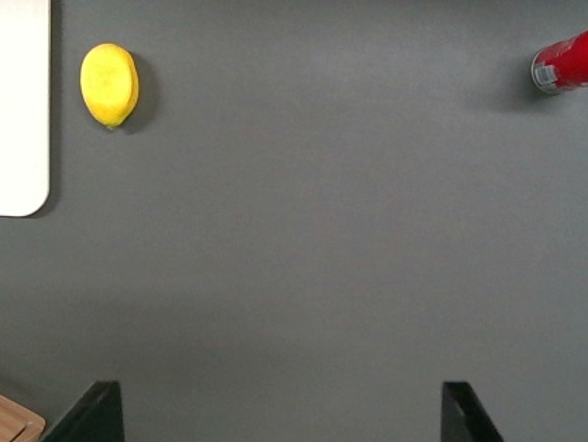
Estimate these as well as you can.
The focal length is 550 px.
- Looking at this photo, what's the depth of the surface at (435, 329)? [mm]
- 635 mm.
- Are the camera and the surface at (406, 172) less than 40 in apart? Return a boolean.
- True
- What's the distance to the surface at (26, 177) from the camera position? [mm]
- 616 mm.
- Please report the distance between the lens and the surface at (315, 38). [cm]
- 59.4 cm.
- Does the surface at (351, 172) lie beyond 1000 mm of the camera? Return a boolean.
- False
